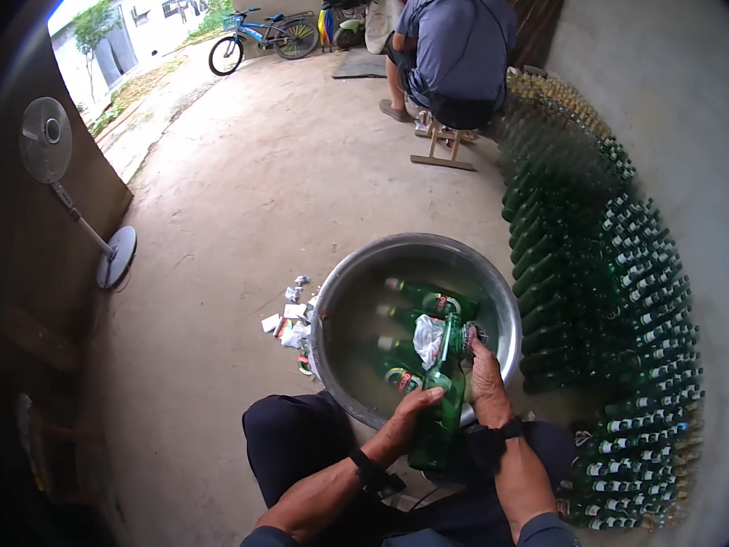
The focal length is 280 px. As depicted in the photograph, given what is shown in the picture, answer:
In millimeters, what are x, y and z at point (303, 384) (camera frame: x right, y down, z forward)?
(-198, 346, 818)

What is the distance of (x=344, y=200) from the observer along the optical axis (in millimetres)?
1164

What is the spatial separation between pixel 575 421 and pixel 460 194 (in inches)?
40.47

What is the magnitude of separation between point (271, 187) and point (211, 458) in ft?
3.719

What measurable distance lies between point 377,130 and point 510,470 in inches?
60.17

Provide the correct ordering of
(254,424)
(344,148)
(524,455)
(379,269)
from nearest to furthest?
(524,455), (254,424), (379,269), (344,148)

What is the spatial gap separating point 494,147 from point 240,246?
1.361m

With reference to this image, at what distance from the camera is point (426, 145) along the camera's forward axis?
4.157ft

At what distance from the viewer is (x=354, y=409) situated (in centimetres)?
51.7

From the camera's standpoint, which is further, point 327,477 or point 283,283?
point 283,283

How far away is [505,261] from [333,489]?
0.983 m

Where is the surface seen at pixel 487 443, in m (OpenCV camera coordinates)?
(0.171, 0.249, 0.323)

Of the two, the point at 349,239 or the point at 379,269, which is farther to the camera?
the point at 349,239

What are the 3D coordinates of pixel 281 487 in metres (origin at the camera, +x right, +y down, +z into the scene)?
(-0.149, 0.352, 0.352)

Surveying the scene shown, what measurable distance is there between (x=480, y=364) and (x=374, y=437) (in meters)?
0.199

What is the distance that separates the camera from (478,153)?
126.8cm

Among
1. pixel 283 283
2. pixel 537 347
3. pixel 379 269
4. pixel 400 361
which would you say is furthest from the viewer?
pixel 283 283

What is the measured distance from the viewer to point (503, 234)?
105.3 centimetres

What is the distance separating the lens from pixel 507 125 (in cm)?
115.3

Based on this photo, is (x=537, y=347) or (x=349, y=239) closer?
(x=537, y=347)

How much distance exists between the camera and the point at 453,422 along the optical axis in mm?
385

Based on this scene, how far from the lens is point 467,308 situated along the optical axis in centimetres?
64.4

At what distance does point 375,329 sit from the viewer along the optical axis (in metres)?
0.653
